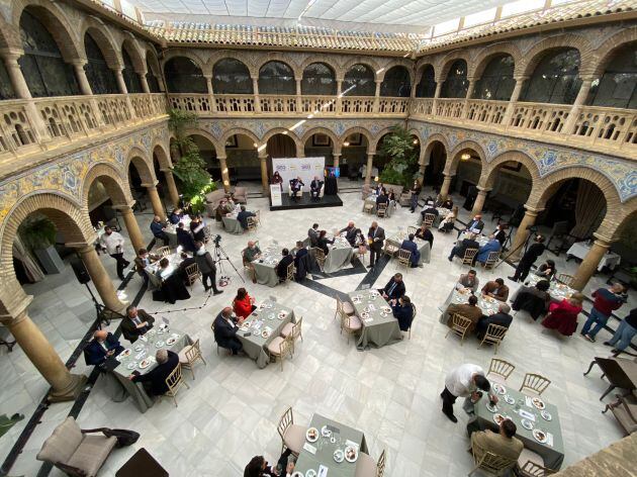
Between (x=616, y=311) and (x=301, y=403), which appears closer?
(x=301, y=403)

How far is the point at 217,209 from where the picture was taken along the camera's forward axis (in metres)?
14.1

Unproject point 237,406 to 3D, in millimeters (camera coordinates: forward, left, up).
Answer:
(6238, 1764, -3647)

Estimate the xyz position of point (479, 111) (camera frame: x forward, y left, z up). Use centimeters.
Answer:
(1289, -722, 568)

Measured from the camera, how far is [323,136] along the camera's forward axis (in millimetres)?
20781

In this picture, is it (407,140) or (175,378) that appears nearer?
(175,378)

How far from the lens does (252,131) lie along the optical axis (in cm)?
1645

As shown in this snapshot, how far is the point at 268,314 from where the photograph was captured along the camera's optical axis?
7.54 metres

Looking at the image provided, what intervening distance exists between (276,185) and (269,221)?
2.40 meters

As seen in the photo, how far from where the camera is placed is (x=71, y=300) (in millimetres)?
9617

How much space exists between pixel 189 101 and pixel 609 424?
19673 millimetres

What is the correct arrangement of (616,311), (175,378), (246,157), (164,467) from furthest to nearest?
1. (246,157)
2. (616,311)
3. (175,378)
4. (164,467)

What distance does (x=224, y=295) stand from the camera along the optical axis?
9.57 m

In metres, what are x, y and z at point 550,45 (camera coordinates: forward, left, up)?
(9.78, -7.88, 6.54)

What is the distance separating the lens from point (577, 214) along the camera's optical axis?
12.8 meters

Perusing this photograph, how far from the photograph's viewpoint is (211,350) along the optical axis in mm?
7590

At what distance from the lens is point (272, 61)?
15922 mm

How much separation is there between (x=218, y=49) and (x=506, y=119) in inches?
535

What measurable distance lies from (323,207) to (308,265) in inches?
267

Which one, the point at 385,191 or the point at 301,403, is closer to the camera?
the point at 301,403

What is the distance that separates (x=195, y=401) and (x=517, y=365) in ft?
25.8

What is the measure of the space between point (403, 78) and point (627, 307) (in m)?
16.1

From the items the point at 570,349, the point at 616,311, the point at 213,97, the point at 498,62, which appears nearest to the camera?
the point at 570,349
